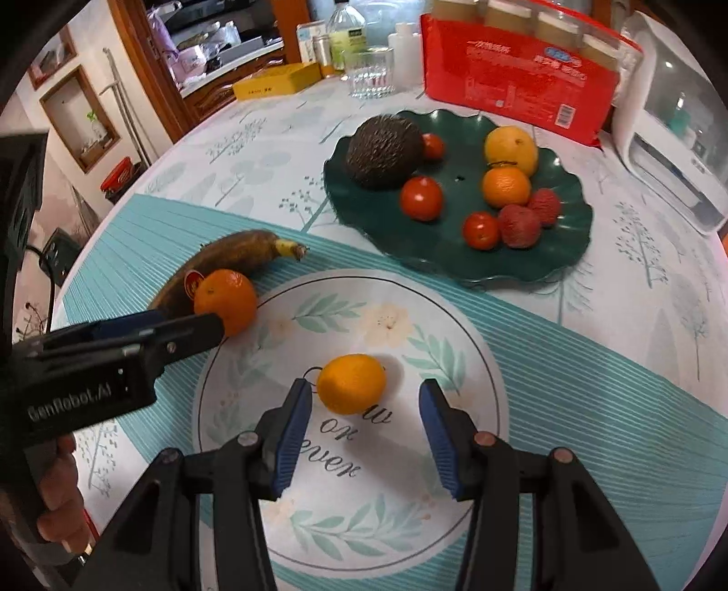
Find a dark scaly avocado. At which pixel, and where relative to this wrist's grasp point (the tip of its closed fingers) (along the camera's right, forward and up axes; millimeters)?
(384, 152), offset (14, 60, 160)

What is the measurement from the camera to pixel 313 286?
194mm

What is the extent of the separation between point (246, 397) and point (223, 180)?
26.3cm

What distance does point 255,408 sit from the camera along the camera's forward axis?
0.16 meters

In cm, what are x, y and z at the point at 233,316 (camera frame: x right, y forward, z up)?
(-8.3, 16.3, -0.2)

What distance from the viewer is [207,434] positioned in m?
0.15

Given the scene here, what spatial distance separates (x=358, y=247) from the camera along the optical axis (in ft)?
0.67

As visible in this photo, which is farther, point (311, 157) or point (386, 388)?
point (311, 157)

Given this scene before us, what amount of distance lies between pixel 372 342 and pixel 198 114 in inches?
58.17

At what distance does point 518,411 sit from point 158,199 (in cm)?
47.5

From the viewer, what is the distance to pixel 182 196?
11.10 inches

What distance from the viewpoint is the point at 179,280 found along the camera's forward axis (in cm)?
17.2

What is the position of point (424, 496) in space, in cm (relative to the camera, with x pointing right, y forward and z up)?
(3.3, 12.7, -10.2)

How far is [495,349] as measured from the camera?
0.524ft

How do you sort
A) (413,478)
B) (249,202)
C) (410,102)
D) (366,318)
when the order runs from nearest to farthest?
(413,478) < (366,318) < (249,202) < (410,102)

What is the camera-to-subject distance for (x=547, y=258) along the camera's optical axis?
0.533 feet

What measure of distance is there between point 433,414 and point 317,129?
361mm

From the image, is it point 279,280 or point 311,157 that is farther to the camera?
point 311,157
